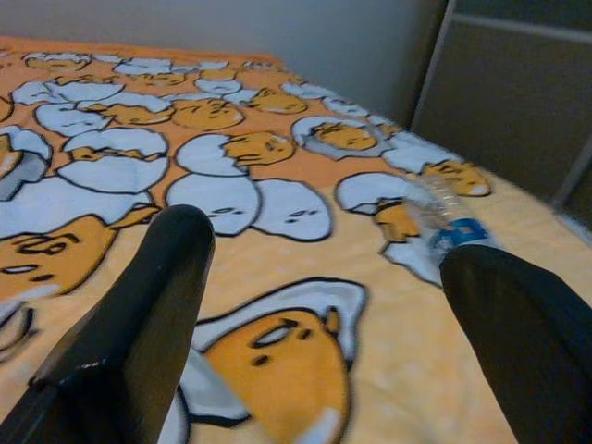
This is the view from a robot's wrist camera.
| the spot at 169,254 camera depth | 7.7 cm |
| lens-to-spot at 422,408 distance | 25.8 cm |
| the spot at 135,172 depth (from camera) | 47.9 cm |
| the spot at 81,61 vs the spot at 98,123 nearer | The spot at 98,123 |
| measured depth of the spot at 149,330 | 6.3 cm |
